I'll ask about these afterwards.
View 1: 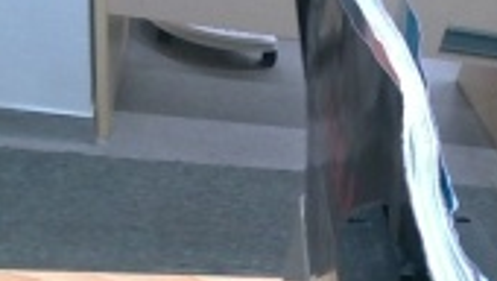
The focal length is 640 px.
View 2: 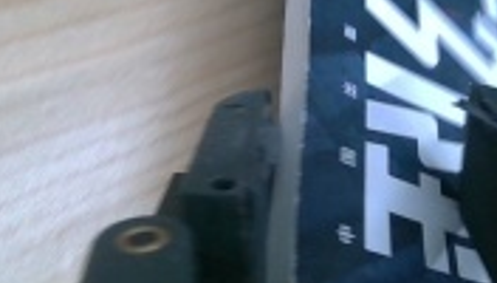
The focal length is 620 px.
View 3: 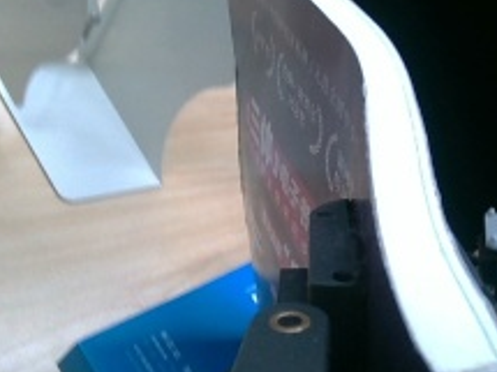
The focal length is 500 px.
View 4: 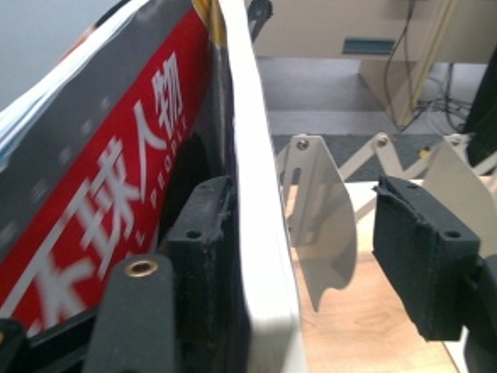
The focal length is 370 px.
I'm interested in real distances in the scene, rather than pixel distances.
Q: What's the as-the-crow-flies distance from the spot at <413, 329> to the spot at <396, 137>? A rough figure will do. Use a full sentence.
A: Taking depth into account, the spot at <413, 329> and the spot at <396, 137> are 1.5 m apart.
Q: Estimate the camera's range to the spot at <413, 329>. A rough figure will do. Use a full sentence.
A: From the lens, the spot at <413, 329> is about 0.3 m away.
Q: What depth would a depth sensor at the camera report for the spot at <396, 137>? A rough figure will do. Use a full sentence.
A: The camera sees the spot at <396, 137> at a depth of 1.7 m.
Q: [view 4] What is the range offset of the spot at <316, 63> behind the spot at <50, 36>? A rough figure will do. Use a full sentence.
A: The spot at <316, 63> is farther from the camera than the spot at <50, 36> by 0.8 m.
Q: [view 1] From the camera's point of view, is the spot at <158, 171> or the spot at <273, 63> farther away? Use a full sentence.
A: Of the spot at <273, 63> and the spot at <158, 171>, the camera is farther from the spot at <273, 63>.
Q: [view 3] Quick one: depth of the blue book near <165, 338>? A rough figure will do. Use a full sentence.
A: The distance between the lens and the blue book near <165, 338> is 0.3 m.
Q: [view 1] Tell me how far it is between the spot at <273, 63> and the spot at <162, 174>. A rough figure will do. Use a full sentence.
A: The actual distance between the spot at <273, 63> and the spot at <162, 174> is close to 0.7 m.
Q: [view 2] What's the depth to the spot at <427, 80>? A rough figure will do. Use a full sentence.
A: The spot at <427, 80> has a depth from the camera of 0.1 m.
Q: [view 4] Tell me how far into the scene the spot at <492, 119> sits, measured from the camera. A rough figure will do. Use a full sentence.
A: The distance between the camera and the spot at <492, 119> comes out to 1.4 m.
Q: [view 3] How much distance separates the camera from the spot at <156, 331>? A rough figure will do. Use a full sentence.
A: Judging by eye, the spot at <156, 331> is 0.3 m from the camera.
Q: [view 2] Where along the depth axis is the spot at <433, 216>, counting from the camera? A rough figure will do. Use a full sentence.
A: Judging by eye, the spot at <433, 216> is 0.1 m from the camera.
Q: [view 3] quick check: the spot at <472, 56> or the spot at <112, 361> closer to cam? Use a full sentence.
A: Of the spot at <472, 56> and the spot at <112, 361>, the shallower in depth is the spot at <112, 361>.
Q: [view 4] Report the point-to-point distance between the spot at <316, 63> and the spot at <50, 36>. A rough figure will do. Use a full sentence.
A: The 3D distance between the spot at <316, 63> and the spot at <50, 36> comes to 1.4 m.
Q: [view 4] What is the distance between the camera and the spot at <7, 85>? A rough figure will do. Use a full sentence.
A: From the lens, the spot at <7, 85> is about 1.4 m away.
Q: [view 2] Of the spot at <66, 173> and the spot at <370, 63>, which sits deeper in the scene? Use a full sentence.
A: Of the spot at <66, 173> and the spot at <370, 63>, the one farther from the camera is the spot at <66, 173>.
